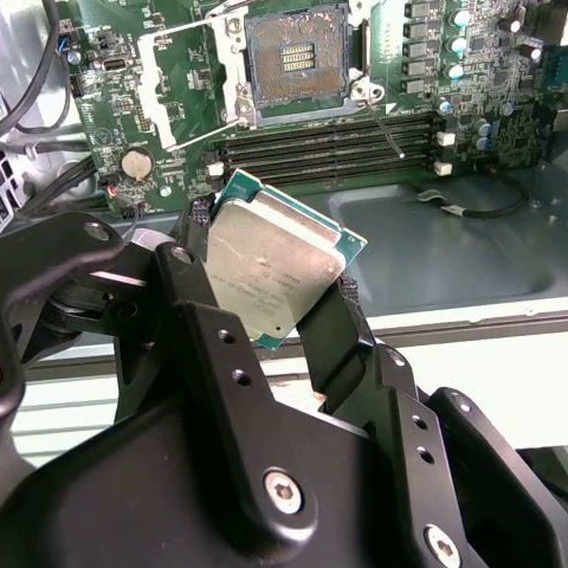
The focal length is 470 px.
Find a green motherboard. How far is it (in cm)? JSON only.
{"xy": [387, 91], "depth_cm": 29.1}
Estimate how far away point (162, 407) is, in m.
0.076
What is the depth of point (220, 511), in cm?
6.3
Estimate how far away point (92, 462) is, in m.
0.062
